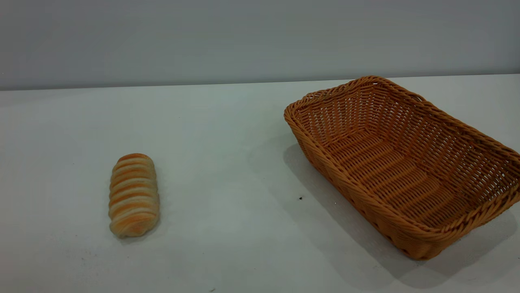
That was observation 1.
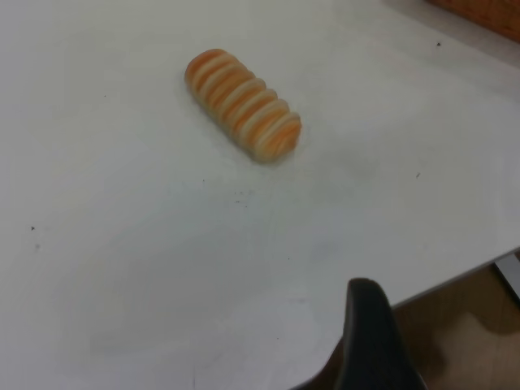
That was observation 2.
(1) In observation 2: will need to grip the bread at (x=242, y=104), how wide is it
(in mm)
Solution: 59 millimeters
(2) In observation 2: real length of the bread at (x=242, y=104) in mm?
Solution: 130 millimeters
